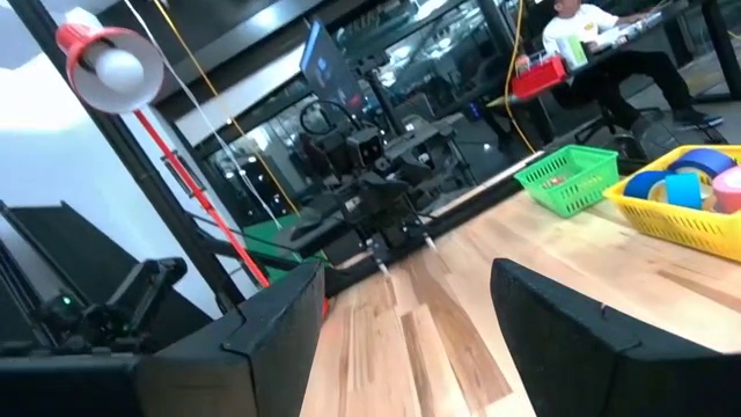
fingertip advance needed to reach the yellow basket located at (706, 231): 20.4 cm
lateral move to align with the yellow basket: Right: 27.9 cm
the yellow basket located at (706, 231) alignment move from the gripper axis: Right: 27.9 cm, then down: 7.8 cm
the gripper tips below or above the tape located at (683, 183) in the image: Below
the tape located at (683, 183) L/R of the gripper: Right
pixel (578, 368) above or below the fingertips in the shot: Below
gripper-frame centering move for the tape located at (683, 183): Right: 28.8 cm, then down: 4.9 cm
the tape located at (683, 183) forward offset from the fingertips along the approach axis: 25.3 cm
